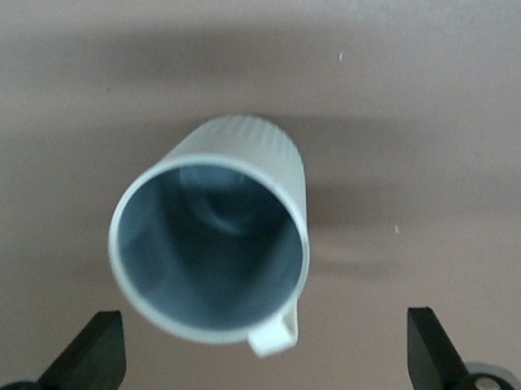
**Question:** Still short of the cup after the jaws advance 0.2 m straight ahead?
[A] Yes
[B] No
**Answer:** B

**Question:** Give me the side offset to the cup, measured from the fingertips.
[A] 0.04 m right
[B] 0.04 m left
**Answer:** B

